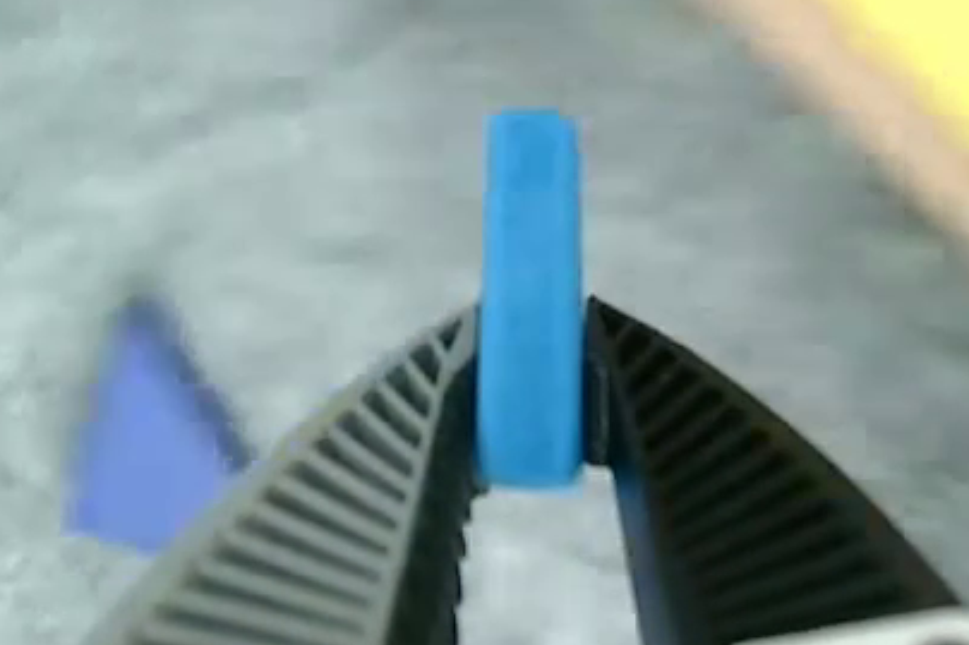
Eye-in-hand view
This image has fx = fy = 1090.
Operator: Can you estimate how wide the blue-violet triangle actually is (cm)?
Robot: 3.2
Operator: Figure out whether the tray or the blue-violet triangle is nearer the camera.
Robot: tray
